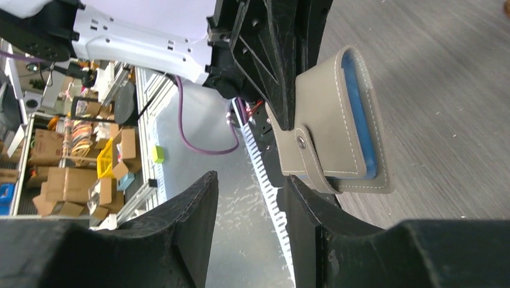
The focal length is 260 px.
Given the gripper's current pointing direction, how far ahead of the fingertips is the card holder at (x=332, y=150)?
1.2 centimeters
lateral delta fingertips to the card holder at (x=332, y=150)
right by 4.7 centimeters
